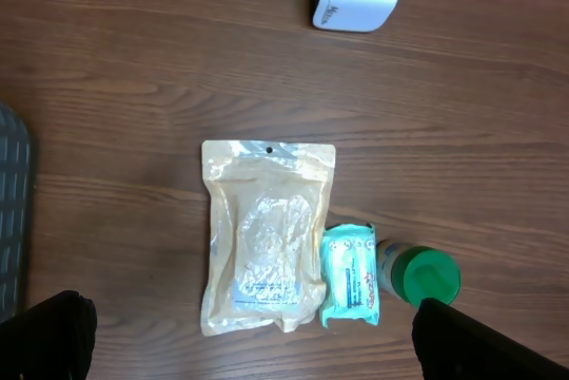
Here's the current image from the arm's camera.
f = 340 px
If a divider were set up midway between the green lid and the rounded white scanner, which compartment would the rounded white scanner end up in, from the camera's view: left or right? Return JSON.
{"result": "left"}
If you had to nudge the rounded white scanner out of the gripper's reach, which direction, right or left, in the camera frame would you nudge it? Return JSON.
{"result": "right"}
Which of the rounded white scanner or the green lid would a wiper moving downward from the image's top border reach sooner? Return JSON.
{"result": "the rounded white scanner"}
